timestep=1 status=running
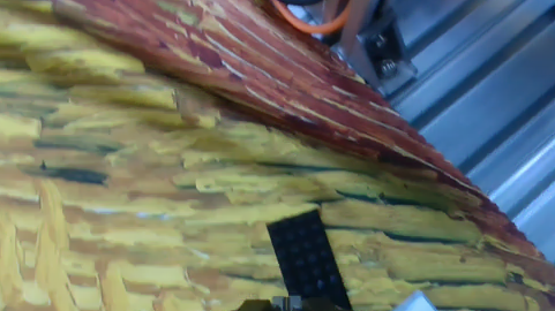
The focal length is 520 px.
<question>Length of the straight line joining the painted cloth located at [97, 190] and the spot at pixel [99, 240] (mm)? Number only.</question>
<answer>28</answer>
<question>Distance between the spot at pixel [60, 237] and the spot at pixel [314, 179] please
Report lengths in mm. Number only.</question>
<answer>143</answer>
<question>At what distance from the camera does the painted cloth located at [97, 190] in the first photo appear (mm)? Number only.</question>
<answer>296</answer>
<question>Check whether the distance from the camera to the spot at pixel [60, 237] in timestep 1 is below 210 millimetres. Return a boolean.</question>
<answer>False</answer>
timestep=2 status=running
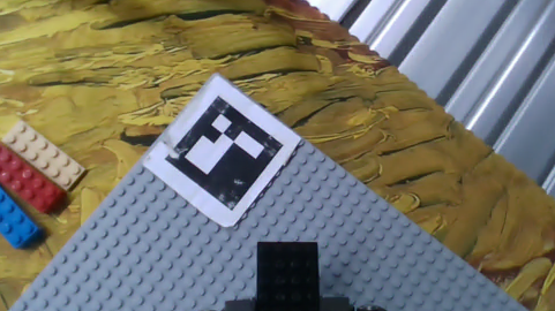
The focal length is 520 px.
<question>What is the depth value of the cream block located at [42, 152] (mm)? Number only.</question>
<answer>303</answer>
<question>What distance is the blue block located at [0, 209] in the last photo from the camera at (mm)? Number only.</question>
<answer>290</answer>
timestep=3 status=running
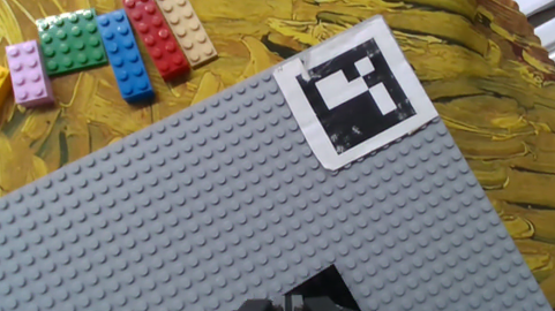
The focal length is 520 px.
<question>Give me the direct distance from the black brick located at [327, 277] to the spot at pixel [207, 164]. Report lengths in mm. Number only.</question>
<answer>86</answer>
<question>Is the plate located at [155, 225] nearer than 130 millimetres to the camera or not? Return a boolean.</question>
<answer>False</answer>
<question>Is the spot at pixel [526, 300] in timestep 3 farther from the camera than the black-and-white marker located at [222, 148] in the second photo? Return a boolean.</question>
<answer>False</answer>
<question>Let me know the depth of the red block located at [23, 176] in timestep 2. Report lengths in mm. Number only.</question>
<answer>294</answer>
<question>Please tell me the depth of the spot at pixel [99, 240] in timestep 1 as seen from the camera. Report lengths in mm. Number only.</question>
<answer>291</answer>
